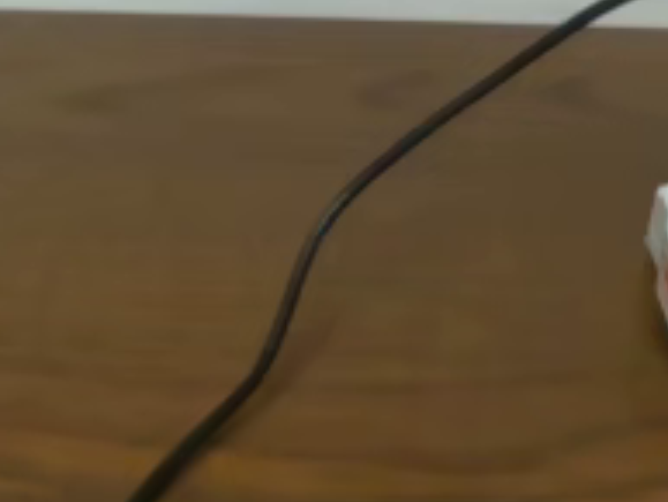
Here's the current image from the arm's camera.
How far apart, point to point, are the spot at pixel (285,195) and the spot at pixel (458,292) (cm)?
9.1
What is the distance between the camera and the spot at pixel (192,271) (cm)?
41.4
Give me the range from the camera to the spot at pixel (285,195). In cm, please.
45.7
i need the depth for the spot at pixel (565,282)
In cm, please.
40.7
farther from camera: the spot at pixel (112,444) or the spot at pixel (257,5)?
spot at pixel (257,5)
Need depth of the spot at pixel (593,365) from the camera. In cm, please.
37.2
